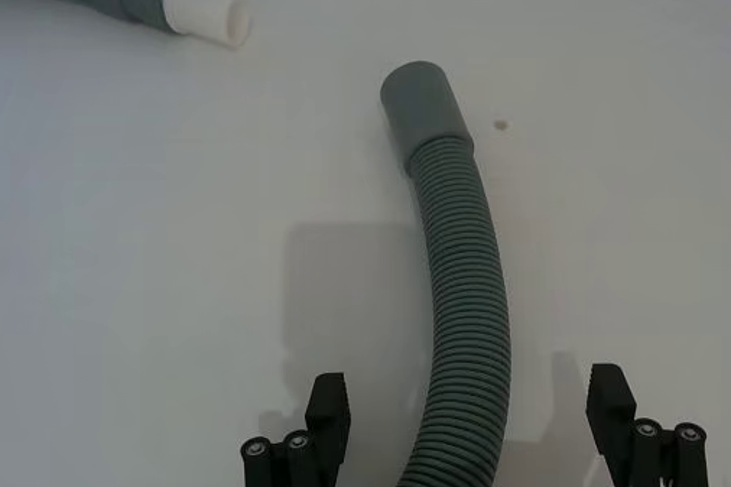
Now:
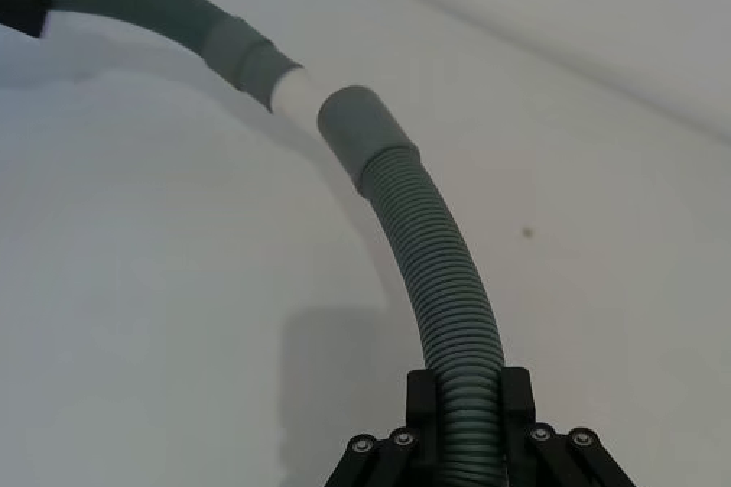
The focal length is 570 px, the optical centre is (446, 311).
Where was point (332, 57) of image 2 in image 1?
out of view
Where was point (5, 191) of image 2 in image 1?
out of view
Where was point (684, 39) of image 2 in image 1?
out of view
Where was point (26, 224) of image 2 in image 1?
out of view
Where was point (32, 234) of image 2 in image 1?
out of view
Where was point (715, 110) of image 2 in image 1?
out of view
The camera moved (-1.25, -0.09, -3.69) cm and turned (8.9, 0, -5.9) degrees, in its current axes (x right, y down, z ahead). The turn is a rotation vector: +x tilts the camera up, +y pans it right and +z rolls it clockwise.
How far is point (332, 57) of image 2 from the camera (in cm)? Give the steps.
Same point in image 1: out of view, so can't triangulate
Estimated depth ≈ 32.4 cm
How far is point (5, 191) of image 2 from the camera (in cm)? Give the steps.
Same point in image 1: out of view, so can't triangulate
Estimated depth ≈ 23.9 cm
